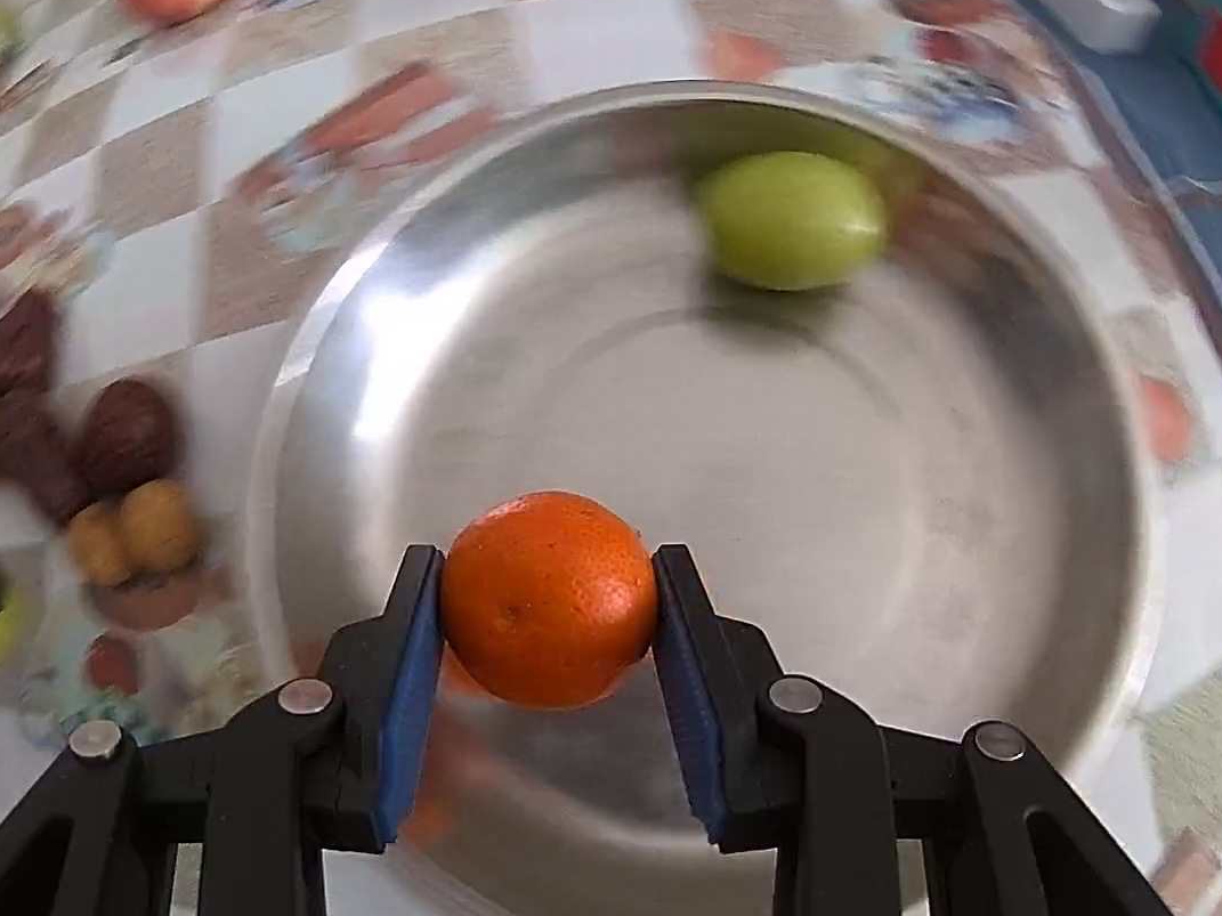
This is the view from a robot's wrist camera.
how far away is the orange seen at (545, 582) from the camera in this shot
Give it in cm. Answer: Around 10.1 centimeters.
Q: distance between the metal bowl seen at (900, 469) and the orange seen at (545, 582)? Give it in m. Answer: Roughly 0.120 meters in a straight line.
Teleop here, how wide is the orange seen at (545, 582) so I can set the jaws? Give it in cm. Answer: About 3.4 centimeters, judging by the image.
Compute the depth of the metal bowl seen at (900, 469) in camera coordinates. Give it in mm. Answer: Approximately 172 millimeters.
